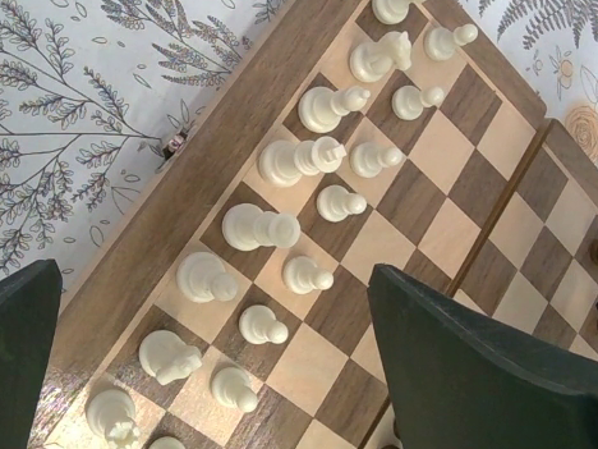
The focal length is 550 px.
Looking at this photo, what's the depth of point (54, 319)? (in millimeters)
~137 mm
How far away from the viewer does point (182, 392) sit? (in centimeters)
~21.5 cm
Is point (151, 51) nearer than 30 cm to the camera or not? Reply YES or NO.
YES
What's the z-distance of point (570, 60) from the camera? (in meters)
~0.361 m
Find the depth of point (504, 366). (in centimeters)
~8.6 cm
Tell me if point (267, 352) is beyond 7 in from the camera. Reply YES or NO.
YES
